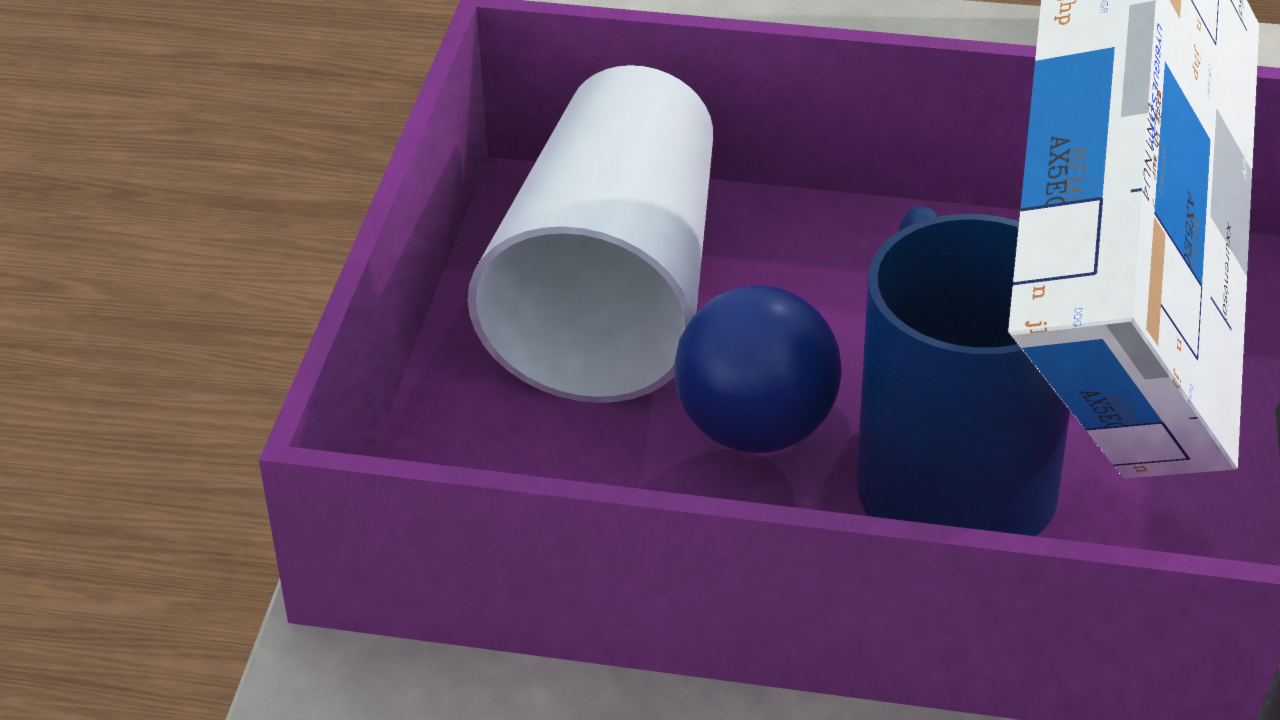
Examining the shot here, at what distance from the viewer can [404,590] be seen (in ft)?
2.493

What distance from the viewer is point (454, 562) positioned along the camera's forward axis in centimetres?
74.6

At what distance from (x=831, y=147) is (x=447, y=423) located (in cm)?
19.5

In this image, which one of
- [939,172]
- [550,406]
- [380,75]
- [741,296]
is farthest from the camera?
[380,75]

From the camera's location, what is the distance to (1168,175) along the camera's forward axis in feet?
2.338

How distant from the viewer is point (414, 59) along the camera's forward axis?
2.644m

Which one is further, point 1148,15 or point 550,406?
point 550,406

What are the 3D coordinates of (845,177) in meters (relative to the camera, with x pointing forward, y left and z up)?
(0.935, -0.081, 0.072)

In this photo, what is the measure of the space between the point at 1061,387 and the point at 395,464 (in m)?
0.203

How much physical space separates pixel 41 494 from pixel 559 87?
1.339 m

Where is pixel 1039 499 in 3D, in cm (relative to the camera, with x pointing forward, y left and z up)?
(78.7, -13.2, -4.6)

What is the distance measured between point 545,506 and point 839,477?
0.461 feet

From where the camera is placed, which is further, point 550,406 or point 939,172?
point 939,172

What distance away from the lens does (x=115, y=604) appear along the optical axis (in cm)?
204.8

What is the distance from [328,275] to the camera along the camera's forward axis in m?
2.370

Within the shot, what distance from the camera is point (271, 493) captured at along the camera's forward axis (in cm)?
74.1

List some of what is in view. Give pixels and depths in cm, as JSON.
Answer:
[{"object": "cup", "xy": [591, 287], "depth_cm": 88.6}, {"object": "mug", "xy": [952, 399], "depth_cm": 74.6}]

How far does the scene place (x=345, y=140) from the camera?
2535 mm
